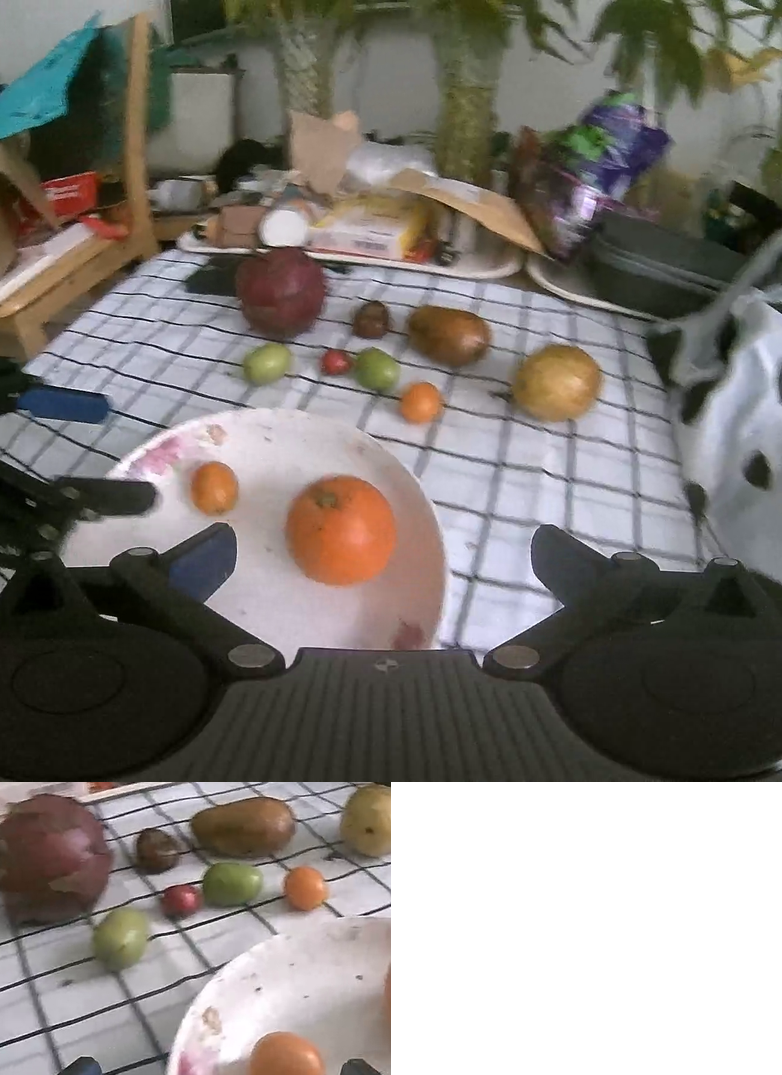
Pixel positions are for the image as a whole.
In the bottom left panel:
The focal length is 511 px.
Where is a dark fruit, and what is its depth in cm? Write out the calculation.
Location: (156, 849)
Edge pixels: (134, 851), (182, 851)
Size in pixels = 182 − 134 = 48 px
True size ≈ 3.3 cm
Depth = focal length × true size ÷ size in pixels = 511 × 3.3 ÷ 48 = 35.1 cm
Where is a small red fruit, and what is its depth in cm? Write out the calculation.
Location: (182, 900)
Edge pixels: (160, 907), (202, 895)
Size in pixels = √((202 − 160)² + (907 − 895)²) = 44 px
True size ≈ 2.6 cm
Depth = focal length × true size ÷ size in pixels = 511 × 2.6 ÷ 44 = 30.2 cm
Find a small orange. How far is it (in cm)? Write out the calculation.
Location: (305, 888)
Edge pixels: (305, 866), (305, 912)
Size in pixels = 912 − 866 = 46 px
True size ≈ 2.9 cm
Depth = focal length × true size ÷ size in pixels = 511 × 2.9 ÷ 46 = 32.2 cm
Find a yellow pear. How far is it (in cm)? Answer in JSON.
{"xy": [375, 820], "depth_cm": 33.1}
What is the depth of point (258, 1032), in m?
0.228
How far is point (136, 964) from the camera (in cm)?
27.9
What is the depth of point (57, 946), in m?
0.289
